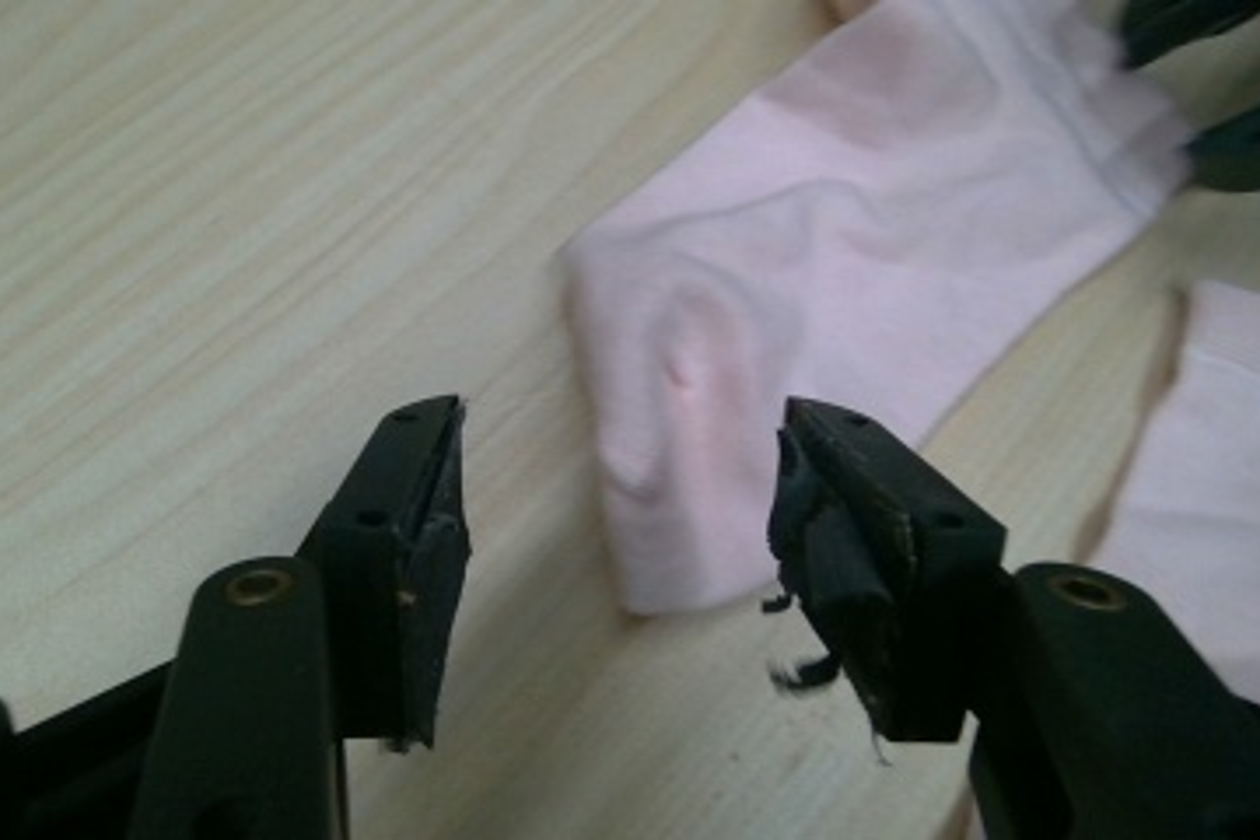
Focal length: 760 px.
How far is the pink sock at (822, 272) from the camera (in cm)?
15.8
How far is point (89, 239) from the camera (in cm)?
14.7
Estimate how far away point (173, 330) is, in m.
0.14
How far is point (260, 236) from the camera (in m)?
0.15
